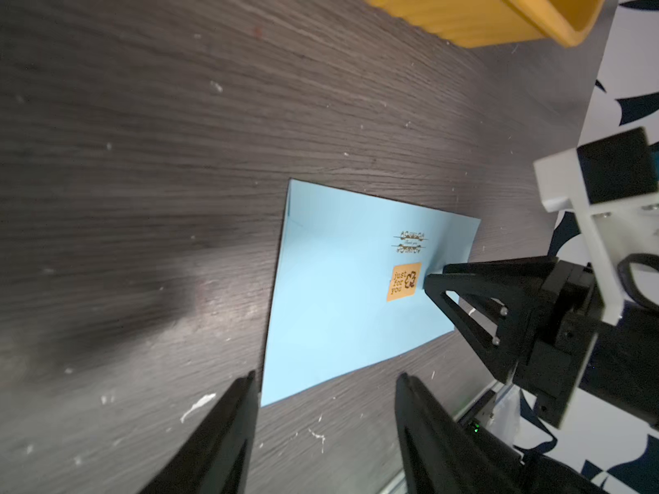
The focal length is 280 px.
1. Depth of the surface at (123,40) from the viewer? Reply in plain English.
The estimated depth of the surface at (123,40) from the camera is 7.7 centimeters.
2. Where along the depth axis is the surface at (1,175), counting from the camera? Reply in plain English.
The depth of the surface at (1,175) is 6.9 centimeters.
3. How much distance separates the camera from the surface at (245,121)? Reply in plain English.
The distance from the camera to the surface at (245,121) is 10.6 centimeters.
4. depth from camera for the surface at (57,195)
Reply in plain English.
The depth of the surface at (57,195) is 7.7 centimeters.
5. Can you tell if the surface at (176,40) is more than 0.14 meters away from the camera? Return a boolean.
false
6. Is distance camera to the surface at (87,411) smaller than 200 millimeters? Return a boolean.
true
